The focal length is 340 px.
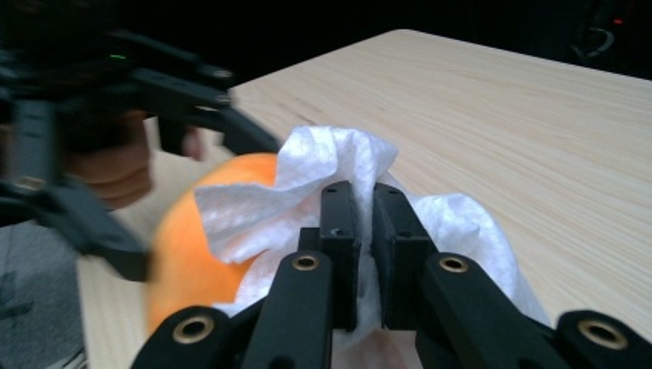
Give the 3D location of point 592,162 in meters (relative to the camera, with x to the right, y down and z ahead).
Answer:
(0.234, -0.019, 0.290)

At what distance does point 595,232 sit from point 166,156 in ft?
1.341

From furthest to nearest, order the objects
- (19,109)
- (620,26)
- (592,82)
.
(620,26)
(592,82)
(19,109)

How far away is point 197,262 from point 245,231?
0.056ft

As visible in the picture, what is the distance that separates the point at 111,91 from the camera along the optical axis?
0.162 meters

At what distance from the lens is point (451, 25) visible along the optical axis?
1.402 meters

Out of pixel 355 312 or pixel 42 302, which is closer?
pixel 355 312

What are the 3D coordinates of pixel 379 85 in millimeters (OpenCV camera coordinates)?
(74, -137, 462)

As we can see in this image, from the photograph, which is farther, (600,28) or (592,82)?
(600,28)

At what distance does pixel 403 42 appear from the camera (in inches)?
23.10

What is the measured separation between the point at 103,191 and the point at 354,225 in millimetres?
166

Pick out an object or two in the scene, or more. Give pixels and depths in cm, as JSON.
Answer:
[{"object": "ball", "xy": [185, 254], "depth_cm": 10.2}, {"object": "crumpled white wipe", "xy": [323, 162], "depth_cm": 10.9}]

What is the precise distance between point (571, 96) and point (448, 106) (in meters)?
0.139

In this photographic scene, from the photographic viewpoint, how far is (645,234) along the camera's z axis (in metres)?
0.227

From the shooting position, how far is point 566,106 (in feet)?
1.193

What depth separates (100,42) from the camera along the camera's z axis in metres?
0.165

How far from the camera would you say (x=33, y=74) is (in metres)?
0.142

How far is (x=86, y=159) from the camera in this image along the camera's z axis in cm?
17.3
